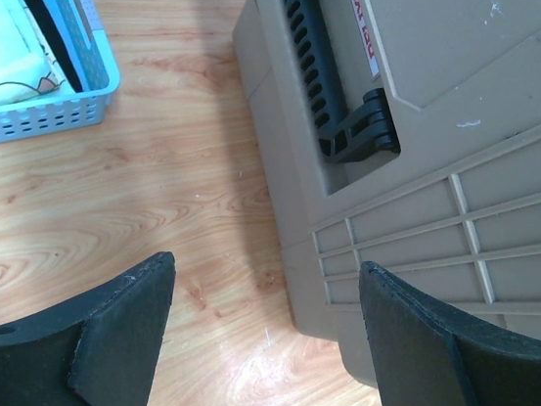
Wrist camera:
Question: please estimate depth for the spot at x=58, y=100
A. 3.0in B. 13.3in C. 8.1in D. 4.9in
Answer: B

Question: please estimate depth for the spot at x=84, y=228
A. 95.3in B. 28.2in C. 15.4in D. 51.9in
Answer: C

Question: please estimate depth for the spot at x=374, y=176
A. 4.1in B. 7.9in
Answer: B

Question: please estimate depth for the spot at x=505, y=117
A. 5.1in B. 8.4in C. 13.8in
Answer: A

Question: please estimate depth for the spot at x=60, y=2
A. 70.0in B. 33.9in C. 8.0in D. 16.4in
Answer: D

